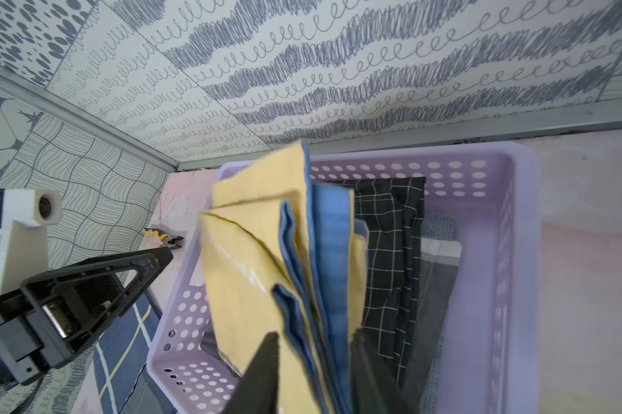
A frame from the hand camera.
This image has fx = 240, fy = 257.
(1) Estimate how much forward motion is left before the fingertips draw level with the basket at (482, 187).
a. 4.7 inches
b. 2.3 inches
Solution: a.
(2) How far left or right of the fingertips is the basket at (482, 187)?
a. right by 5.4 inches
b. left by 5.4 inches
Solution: a.
